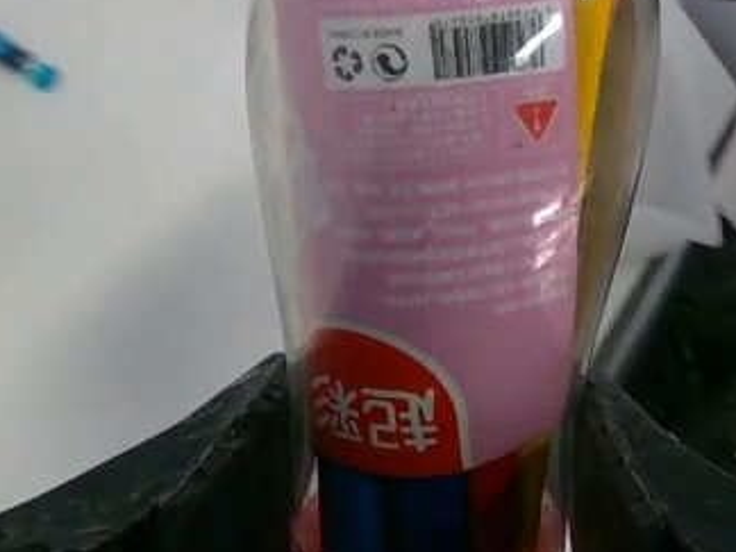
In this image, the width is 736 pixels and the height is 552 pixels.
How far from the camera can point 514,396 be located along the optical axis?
107 mm

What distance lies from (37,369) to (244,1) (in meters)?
0.200

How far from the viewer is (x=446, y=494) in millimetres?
110

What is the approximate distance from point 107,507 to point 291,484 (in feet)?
0.183

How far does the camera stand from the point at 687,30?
25.91 inches

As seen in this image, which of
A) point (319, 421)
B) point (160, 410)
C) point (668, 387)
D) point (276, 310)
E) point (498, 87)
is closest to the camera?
point (498, 87)

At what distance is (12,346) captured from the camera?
325 millimetres

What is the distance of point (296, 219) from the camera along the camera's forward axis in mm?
103

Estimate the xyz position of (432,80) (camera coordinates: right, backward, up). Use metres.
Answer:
(0.007, -0.089, 0.019)

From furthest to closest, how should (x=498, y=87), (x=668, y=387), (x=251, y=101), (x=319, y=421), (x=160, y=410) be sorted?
(x=668, y=387)
(x=251, y=101)
(x=160, y=410)
(x=319, y=421)
(x=498, y=87)

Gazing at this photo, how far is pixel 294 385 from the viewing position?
0.130 metres

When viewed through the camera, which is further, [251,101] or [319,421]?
[251,101]

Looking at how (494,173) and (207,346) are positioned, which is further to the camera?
(207,346)

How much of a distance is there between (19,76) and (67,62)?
0.068ft

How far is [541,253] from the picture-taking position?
9.9 cm

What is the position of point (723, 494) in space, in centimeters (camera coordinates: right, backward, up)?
(3.6, -8.6, -2.2)

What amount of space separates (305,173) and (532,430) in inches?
1.71

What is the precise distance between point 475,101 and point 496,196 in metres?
0.010

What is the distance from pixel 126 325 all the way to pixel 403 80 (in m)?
0.279

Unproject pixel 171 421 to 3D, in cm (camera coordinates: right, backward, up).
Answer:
(-7.4, -34.8, -5.5)

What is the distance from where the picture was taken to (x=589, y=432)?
11.4cm

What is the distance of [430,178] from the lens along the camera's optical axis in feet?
0.302

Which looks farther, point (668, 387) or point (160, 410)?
point (668, 387)
